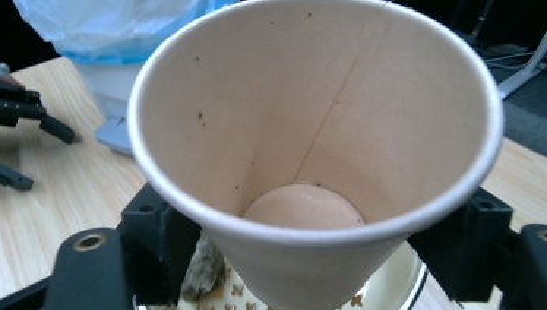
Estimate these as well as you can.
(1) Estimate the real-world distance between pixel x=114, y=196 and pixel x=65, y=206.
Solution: 5.1 centimeters
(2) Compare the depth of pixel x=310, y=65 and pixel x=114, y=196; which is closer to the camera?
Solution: Pixel x=310, y=65
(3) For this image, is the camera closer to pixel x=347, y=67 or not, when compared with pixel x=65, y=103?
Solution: Yes
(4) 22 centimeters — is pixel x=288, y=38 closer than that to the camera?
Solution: Yes
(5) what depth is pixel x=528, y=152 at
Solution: 38.7 centimeters
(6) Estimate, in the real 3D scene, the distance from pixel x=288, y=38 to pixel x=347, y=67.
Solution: 1.9 centimeters
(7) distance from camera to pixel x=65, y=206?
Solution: 33.4 centimeters
